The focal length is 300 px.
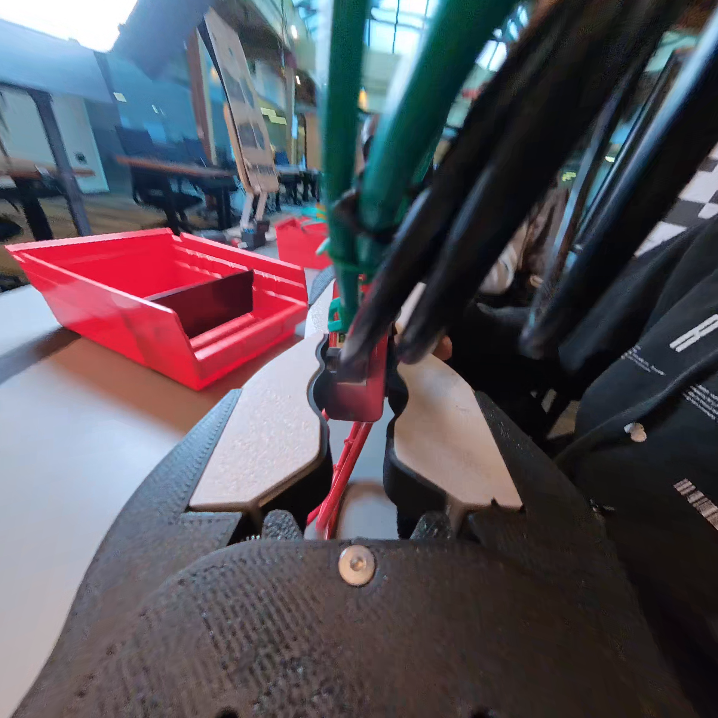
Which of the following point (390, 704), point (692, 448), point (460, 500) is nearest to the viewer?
point (390, 704)

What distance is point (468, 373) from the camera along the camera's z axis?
0.387m

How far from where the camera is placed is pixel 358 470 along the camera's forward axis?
0.283 meters

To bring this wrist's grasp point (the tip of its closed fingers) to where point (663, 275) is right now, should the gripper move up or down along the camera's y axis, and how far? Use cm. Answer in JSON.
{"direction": "up", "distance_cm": 7.2}

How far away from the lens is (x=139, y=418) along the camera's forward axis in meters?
0.300

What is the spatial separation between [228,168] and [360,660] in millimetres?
4085

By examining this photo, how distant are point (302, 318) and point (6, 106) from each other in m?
5.962

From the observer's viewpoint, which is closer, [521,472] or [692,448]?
[521,472]

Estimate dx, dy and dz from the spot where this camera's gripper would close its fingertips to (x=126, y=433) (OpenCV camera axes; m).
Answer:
(-0.219, 0.079, 0.139)

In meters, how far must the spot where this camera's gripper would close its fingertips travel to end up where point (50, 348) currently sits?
0.447

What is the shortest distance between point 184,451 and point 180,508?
0.052ft

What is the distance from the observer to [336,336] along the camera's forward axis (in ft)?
0.414

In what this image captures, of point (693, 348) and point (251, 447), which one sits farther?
point (693, 348)

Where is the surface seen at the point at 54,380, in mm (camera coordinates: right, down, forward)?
(-332, 23, 329)

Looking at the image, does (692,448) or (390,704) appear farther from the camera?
(692,448)

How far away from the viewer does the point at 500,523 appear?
60 mm

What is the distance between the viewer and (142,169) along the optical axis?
2.873 meters

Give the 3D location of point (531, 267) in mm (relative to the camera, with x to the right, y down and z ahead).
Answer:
(520, -275, 906)

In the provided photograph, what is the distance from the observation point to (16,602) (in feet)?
0.572

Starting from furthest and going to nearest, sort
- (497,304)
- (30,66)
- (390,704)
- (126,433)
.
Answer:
(497,304)
(30,66)
(126,433)
(390,704)

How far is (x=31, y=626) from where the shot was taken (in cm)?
16.7

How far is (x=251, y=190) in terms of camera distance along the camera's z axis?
99.1 cm

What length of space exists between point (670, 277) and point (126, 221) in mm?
5073

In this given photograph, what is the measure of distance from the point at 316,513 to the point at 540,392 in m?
0.328

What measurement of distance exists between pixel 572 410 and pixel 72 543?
1.752 feet

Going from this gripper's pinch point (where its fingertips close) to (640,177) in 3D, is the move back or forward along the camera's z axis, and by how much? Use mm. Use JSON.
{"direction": "back", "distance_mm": 98}

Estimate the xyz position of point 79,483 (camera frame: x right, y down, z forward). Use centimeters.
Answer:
(-22.0, 9.8, 23.7)
